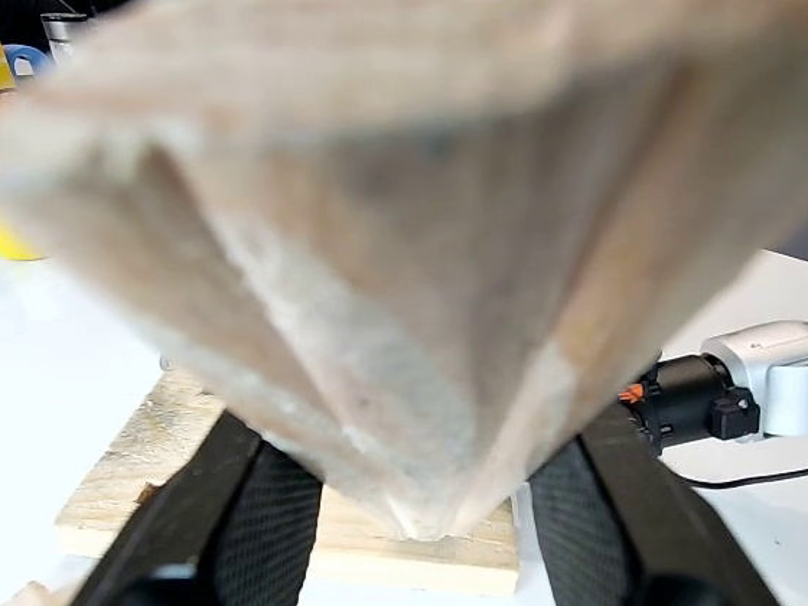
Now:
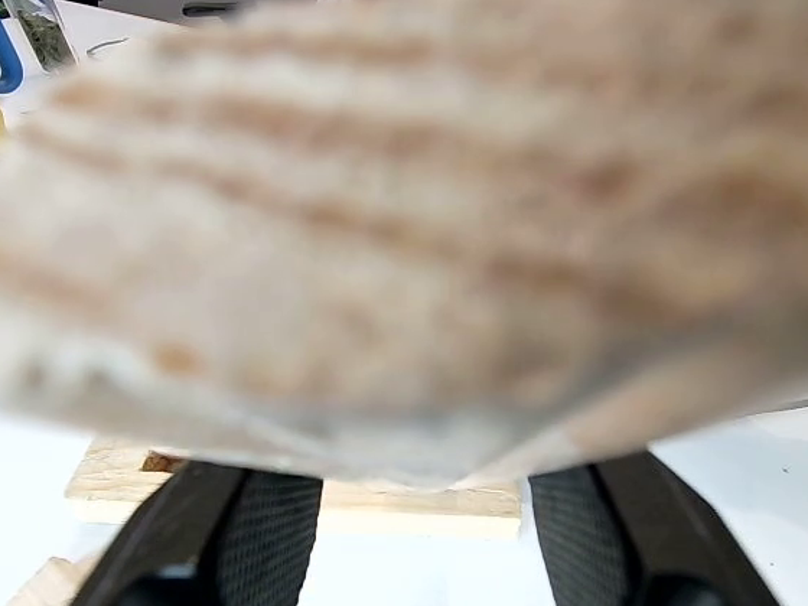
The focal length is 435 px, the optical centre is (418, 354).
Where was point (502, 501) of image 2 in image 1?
[500, 552]
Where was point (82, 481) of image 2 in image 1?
[75, 509]
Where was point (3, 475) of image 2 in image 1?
out of view
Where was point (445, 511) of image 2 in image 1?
[442, 559]
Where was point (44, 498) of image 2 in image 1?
[28, 524]
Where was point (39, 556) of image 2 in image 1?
[15, 583]
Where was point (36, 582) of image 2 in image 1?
out of view
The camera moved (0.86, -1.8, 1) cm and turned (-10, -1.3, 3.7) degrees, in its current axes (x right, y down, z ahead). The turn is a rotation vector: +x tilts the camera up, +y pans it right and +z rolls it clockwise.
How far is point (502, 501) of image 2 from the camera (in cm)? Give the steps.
Match in image 1: (500, 552)
Lens distortion: small
Corrected for the turn = (500, 552) rotated by (10, 1.3, -3.7) degrees = (515, 461)
Disparity in y = 461 - 501 = -40 px
Pixels from centre = 461 - 354 = 107 px
Depth = (focal length * move down - pixels from centre * move ahead) / disparity = (435 * (-1.8) - 107 * 1) / (-40) = (-783 - 107) / (-40) = -890 / (-40) = 22.2 cm
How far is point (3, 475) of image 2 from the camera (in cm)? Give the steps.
Match in image 1: out of view, so can't triangulate
Estimated depth: about 25.4 cm
